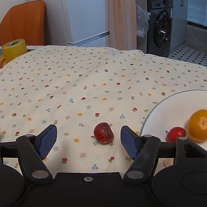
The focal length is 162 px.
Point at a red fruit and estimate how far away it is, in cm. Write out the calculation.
Position in the image: (103, 133)
Opposite edges: (98, 123), (107, 144)
Span in the image = √((107 - 98)² + (144 - 123)²) = 23 px
Real span ≈ 2.8 cm
Depth = focal length × real span / span in the image = 162 × 2.8 / 23 = 19.7 cm
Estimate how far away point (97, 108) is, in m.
0.25
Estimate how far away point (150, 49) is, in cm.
157.1
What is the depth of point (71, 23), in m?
0.89
